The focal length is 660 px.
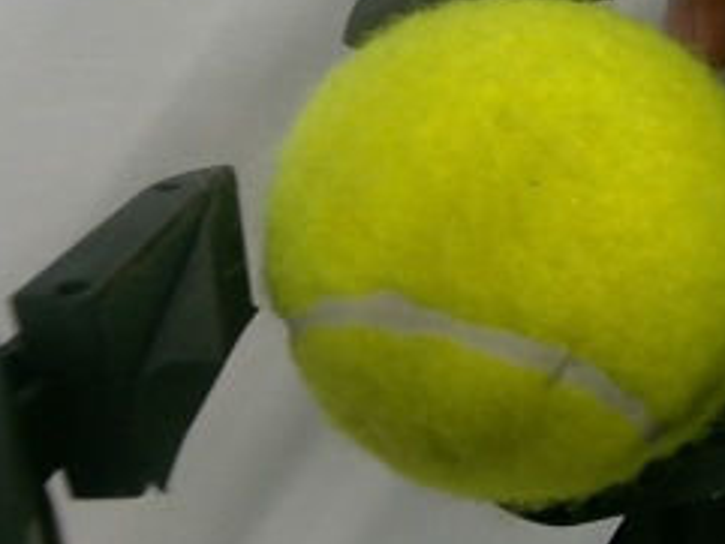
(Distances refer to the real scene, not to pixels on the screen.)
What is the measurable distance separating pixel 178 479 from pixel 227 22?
0.377ft

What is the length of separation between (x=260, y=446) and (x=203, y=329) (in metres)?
0.10

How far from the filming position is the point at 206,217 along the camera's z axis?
92mm

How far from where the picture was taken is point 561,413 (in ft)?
0.24

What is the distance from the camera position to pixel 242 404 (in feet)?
0.58

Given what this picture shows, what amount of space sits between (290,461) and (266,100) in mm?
94

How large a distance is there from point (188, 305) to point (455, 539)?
0.13 m

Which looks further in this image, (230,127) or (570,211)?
(230,127)

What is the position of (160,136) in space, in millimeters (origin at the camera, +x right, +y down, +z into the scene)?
(-47, -33, 164)

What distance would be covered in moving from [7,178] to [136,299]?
105mm

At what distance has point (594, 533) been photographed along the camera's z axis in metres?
0.19

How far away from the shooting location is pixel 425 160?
75mm

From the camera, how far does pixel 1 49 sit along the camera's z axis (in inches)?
6.26

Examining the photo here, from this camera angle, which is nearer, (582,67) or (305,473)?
(582,67)

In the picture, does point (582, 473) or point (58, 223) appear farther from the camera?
point (58, 223)

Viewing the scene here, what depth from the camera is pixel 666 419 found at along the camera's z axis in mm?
75

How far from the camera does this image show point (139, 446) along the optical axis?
7.7cm

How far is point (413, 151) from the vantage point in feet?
0.25

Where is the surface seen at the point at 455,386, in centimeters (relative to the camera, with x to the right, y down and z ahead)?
(1.1, 1.3, 7.5)

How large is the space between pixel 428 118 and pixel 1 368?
0.05 meters

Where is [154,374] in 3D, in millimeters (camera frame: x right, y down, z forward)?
(-23, 11, 78)
